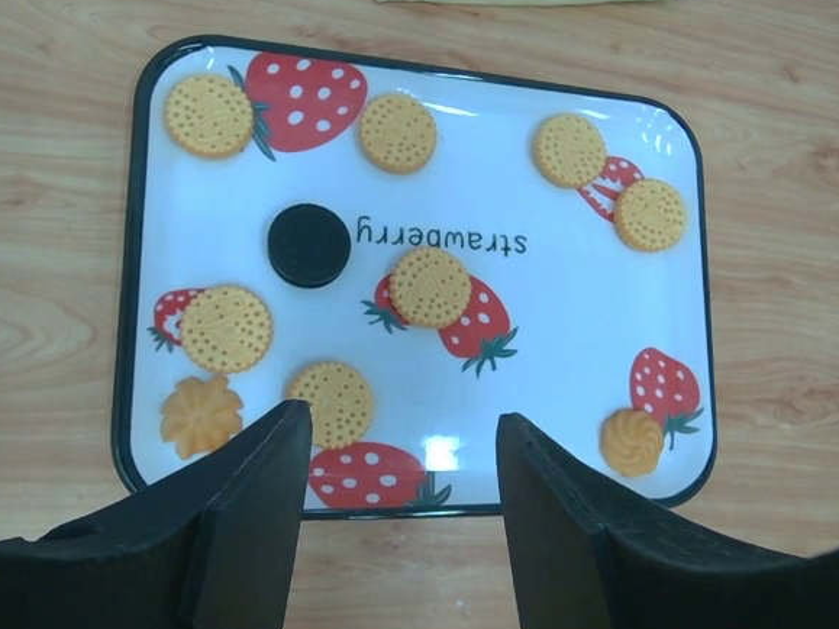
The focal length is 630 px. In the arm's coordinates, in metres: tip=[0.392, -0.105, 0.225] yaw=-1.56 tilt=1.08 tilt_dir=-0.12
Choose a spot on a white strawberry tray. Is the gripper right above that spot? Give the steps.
White strawberry tray: at (558, 351)
Where the gripper would land: (313, 446)
Offset right in the image ≈ 0.148 m
Offset up in the image ≈ 0.061 m
Image right, in the arm's axes = (cos(yaw), sin(yaw)) = (cos(-1.56), sin(-1.56)) = (0.011, -1.000)
Image up, in the arm's axes = (-sin(yaw), cos(yaw)) = (1.000, 0.011)
Move = offset right × image right + offset up × image up = 0.148 × (0.011, -1.000) + 0.061 × (1.000, 0.011) = (0.063, -0.147) m
Target = tip + move = (0.392, -0.105) + (0.063, -0.147) = (0.455, -0.252) m
Distance to move = √(0.063² + (-0.147)²) = 0.160 m
Lined up (within 0.02 m)? 0.160 ≥ 0.02, so no
